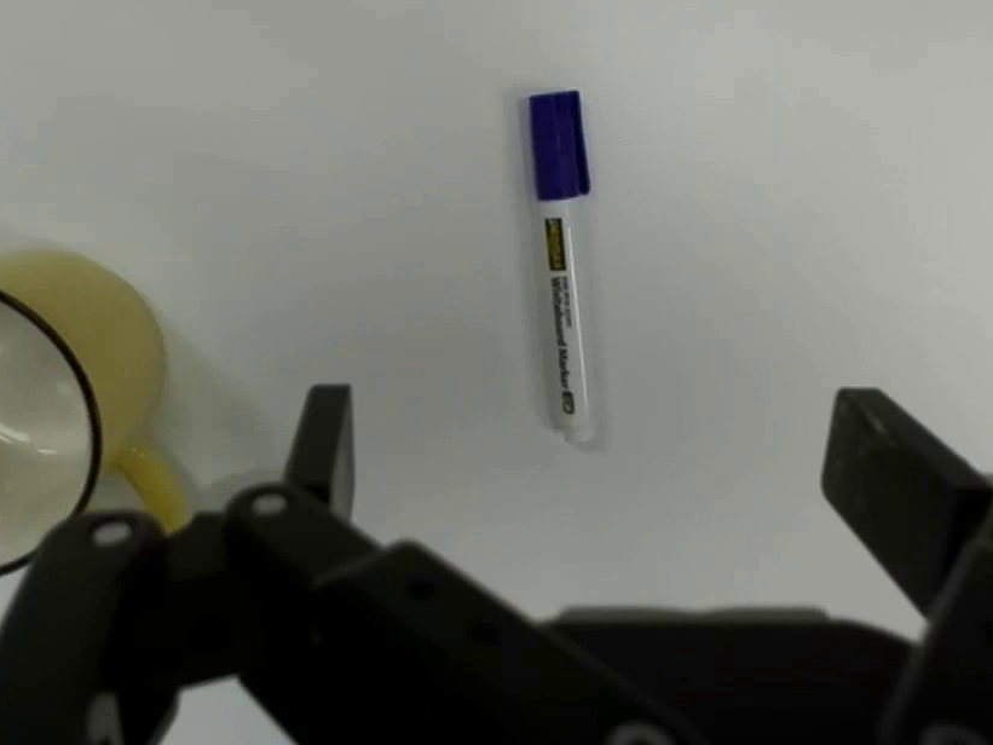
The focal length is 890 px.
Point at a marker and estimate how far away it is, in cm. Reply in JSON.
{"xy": [561, 168], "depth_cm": 31.3}
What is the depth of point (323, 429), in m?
0.14
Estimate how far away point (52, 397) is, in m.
0.34
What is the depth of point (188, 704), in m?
0.38
